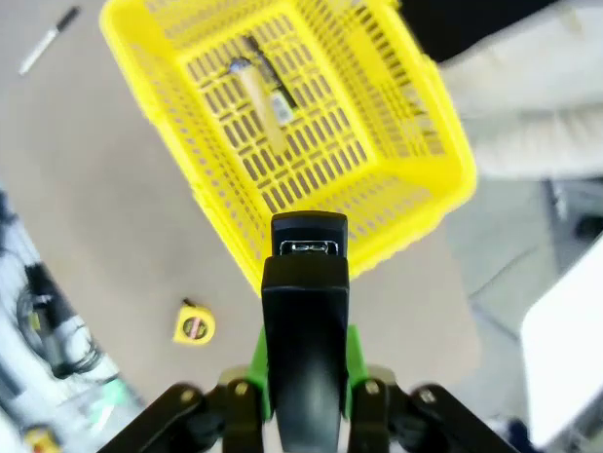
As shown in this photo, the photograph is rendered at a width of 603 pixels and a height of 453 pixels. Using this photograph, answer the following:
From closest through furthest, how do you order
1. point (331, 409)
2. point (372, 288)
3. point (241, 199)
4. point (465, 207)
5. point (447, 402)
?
point (447, 402), point (331, 409), point (241, 199), point (372, 288), point (465, 207)

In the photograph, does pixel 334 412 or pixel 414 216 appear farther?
pixel 414 216

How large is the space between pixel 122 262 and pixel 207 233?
0.142 meters

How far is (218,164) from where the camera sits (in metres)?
0.391

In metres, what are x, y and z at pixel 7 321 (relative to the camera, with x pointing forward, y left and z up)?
(0.599, 0.691, -0.217)

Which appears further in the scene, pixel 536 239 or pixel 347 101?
pixel 536 239

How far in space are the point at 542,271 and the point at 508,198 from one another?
55.8cm

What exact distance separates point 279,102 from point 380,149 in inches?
6.12

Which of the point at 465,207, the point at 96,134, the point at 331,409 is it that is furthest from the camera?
the point at 465,207

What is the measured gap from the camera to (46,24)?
389mm

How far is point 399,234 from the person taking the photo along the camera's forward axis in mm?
337

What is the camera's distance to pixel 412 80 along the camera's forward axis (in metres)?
0.330

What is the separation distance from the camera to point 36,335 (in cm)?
61.0

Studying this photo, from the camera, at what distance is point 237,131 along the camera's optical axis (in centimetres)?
47.1

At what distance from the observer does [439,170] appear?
36.9 centimetres

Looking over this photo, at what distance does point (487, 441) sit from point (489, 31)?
0.408 meters

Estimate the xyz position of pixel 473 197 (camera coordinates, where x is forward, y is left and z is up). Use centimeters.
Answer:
(157.2, -83.3, 14.6)

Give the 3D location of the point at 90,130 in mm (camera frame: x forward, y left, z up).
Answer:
(440, 308, 143)

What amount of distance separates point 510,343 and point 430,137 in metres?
2.015

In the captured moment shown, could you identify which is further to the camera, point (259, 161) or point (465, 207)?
point (465, 207)

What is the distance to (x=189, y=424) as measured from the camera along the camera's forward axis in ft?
0.292

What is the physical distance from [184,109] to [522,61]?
38.7cm

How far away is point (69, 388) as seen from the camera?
0.652 metres
